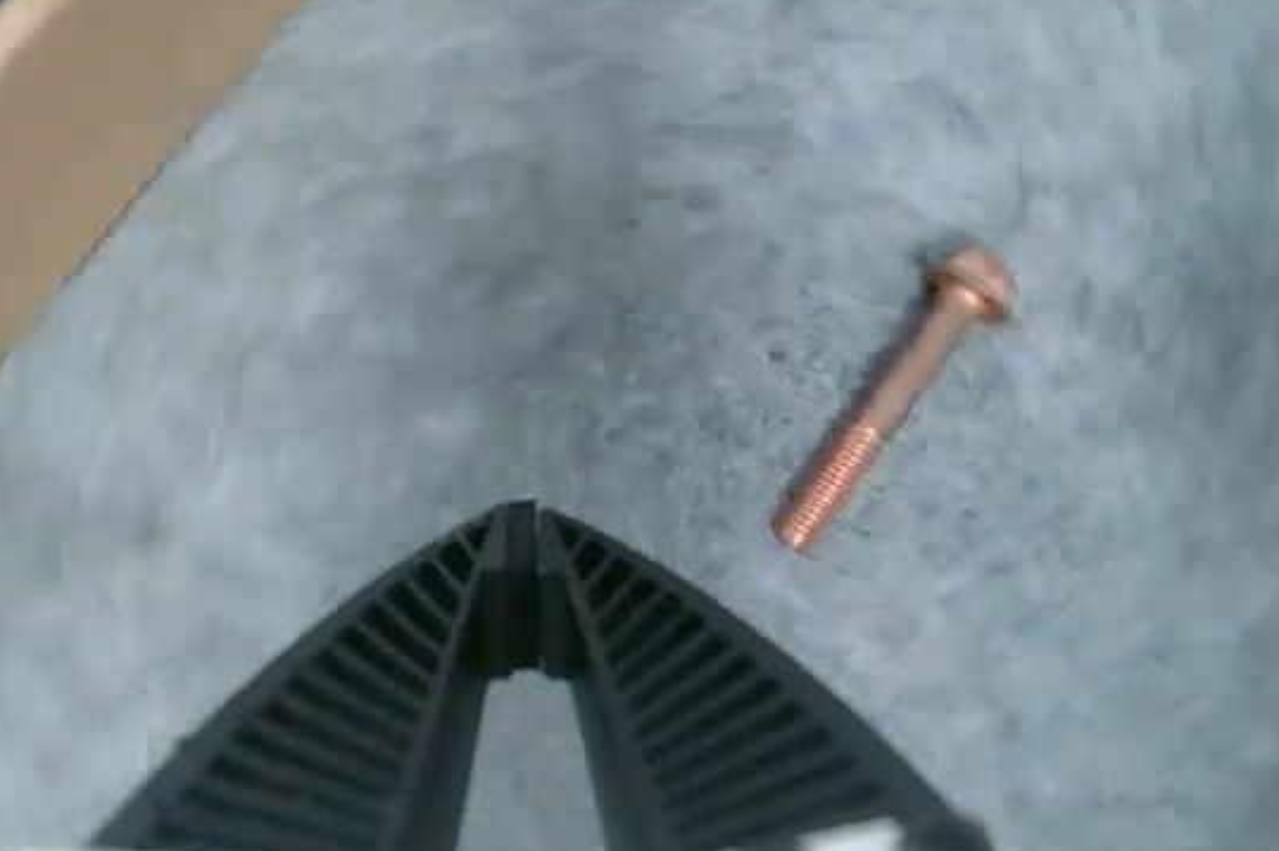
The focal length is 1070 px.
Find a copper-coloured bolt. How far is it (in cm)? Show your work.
Pixel: (971, 281)
Edge pixels: (772, 527), (997, 259)
Size in pixels = sqrt((997 - 772)^2 + (527 - 259)^2) = 350 px
True size ≈ 7.4 cm
Distance = focal length * true size / size in pixels = 1070 * 7.4 / 350 = 22.6 cm
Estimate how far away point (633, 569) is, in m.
0.113
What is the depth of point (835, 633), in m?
0.229
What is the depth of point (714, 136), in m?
0.245
